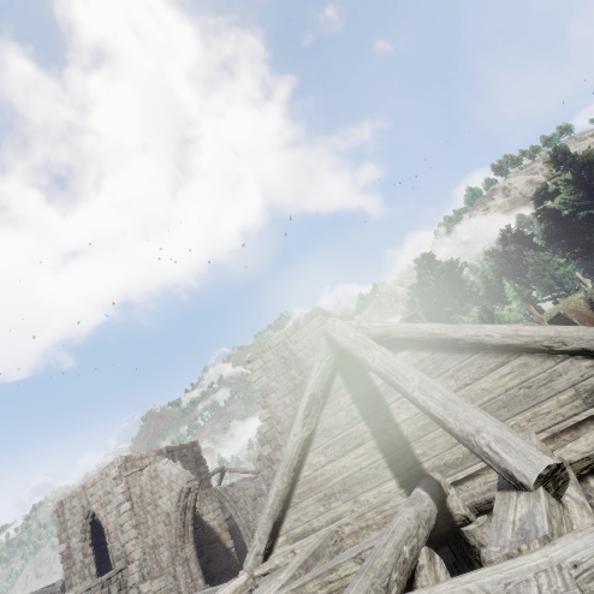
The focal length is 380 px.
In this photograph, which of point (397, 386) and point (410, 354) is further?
point (410, 354)

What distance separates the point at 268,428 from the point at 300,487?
348 inches

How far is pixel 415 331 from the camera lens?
23.9ft

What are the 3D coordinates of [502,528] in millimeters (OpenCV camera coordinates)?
(1657, 1876, 3392)

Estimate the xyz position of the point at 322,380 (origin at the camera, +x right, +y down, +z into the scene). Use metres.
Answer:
(0.50, 1.68, 8.00)

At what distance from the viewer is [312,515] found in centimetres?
804

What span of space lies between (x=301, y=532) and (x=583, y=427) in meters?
5.39

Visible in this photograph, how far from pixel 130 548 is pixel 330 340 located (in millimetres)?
17323

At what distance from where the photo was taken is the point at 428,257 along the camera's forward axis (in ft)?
193

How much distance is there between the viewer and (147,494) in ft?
62.8

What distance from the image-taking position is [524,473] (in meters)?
3.79

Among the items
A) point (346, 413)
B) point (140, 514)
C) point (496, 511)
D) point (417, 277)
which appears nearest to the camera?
point (496, 511)

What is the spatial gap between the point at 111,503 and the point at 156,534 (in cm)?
308

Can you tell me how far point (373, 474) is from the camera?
7537 millimetres

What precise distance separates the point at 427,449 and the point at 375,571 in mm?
3479

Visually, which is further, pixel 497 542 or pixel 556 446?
pixel 556 446

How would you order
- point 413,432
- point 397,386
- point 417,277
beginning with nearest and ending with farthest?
point 397,386, point 413,432, point 417,277

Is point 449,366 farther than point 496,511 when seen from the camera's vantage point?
Yes

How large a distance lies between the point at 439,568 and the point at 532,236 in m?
58.4

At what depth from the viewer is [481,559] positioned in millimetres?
6556

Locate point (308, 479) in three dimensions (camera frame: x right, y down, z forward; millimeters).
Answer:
(204, 3697, 8155)

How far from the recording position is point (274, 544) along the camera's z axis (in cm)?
836

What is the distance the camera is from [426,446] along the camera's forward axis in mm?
7146
